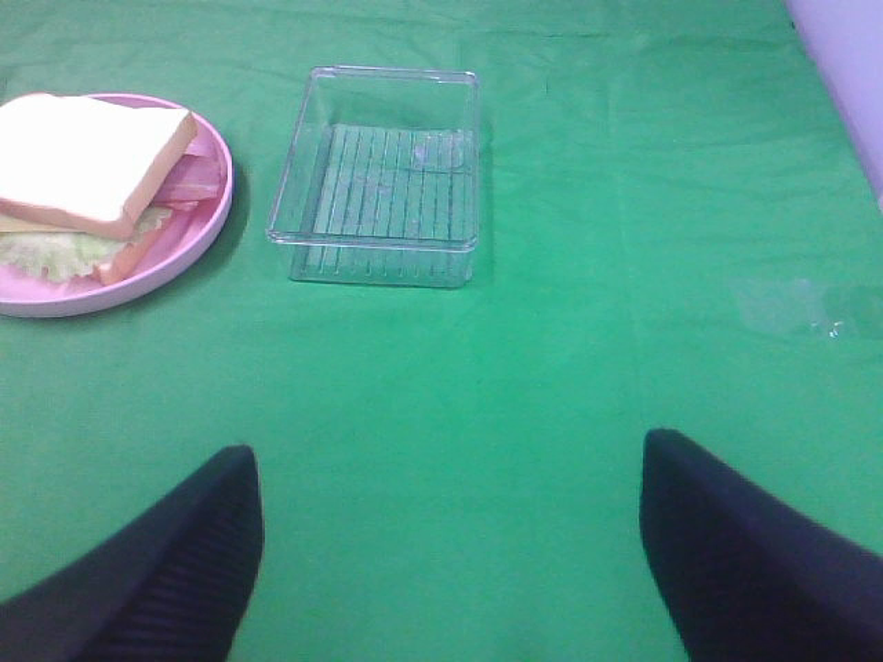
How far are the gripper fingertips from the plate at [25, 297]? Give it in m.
0.393

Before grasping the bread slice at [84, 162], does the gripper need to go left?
Yes

